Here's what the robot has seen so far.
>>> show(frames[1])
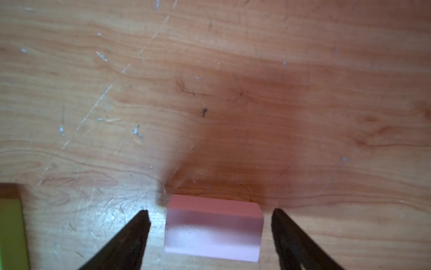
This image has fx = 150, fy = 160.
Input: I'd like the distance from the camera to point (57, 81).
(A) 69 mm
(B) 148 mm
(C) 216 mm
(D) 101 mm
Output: (D)
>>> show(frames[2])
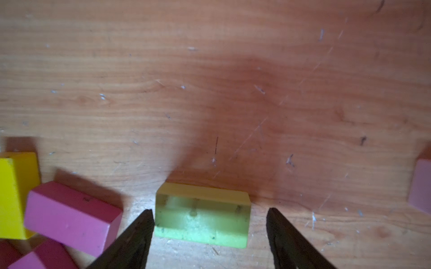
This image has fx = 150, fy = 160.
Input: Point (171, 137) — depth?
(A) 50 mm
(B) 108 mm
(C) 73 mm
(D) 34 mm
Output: (B)
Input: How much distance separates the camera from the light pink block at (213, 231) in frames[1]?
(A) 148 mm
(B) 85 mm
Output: (B)
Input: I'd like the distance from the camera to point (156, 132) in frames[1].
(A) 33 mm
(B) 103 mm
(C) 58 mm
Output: (B)
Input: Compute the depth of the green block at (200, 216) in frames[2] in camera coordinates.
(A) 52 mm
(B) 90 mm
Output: (B)
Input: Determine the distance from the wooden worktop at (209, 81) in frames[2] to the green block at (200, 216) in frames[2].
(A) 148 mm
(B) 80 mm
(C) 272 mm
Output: (B)
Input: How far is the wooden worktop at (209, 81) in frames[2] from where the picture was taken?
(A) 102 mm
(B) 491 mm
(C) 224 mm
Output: (A)
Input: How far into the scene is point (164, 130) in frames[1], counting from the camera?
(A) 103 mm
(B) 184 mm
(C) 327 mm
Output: (A)
